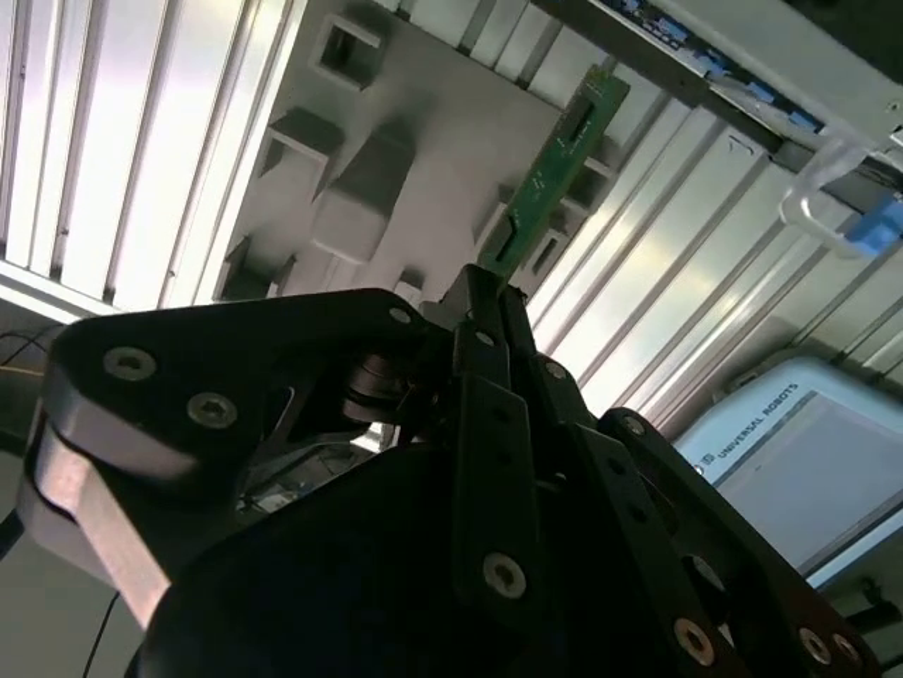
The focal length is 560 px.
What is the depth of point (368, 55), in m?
0.317
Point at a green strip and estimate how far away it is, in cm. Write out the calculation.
Pixel: (600, 95)
Endpoints: (495, 272), (612, 77)
Size in pixels = √((612 - 495)² + (272 - 77)²) = 227 px
Physical size ≈ 6.4 cm
Distance = focal length · physical size / size in pixels = 560 · 6.4 / 227 = 15.8 cm
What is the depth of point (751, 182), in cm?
35.9
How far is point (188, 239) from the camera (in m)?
0.400
